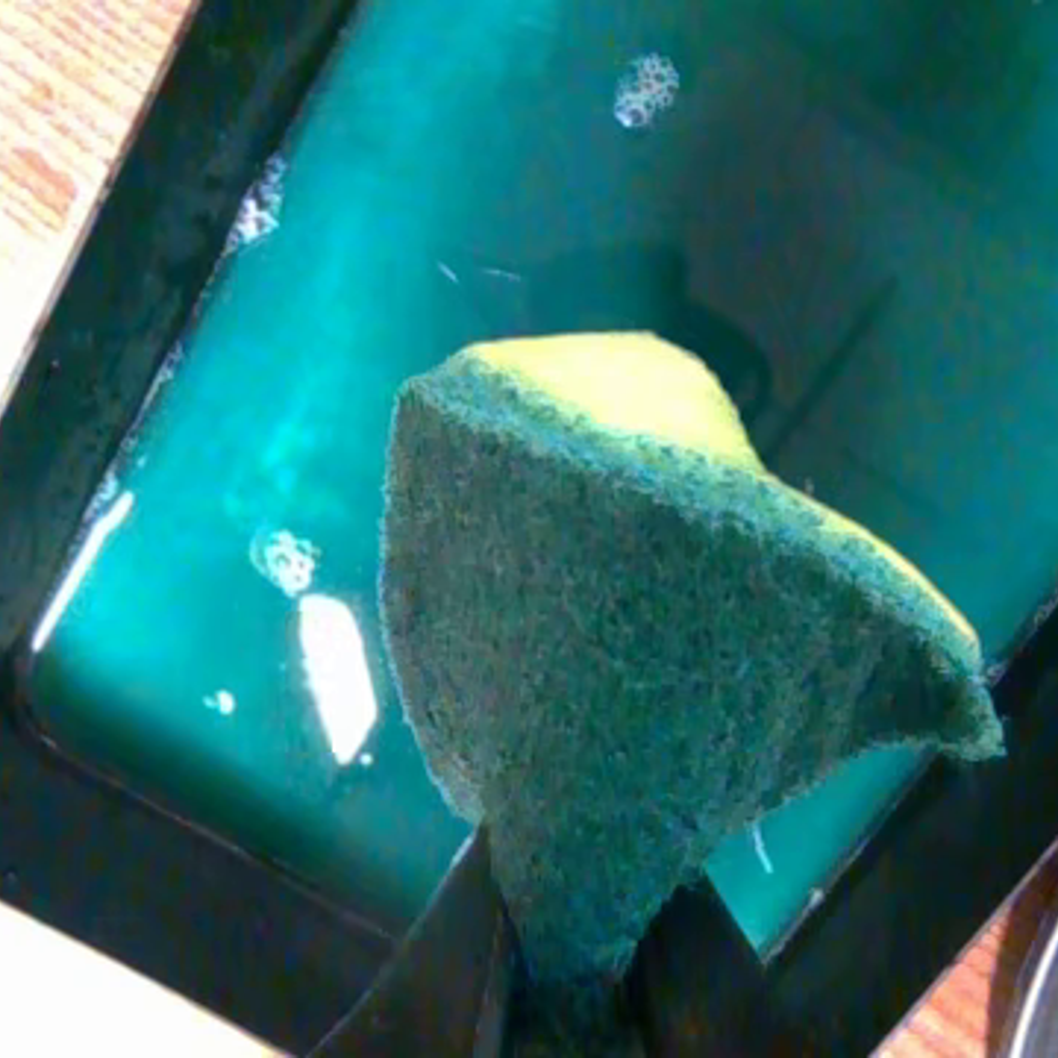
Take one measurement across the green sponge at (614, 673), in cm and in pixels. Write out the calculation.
Real size ≈ 4.8 cm
Endpoints: (397, 401), (740, 831)
Size in pixels = sqrt((740 - 397)^2 + (831 - 401)^2) = 550 px
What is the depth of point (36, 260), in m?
0.184
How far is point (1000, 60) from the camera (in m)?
0.169
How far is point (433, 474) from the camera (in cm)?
8.5
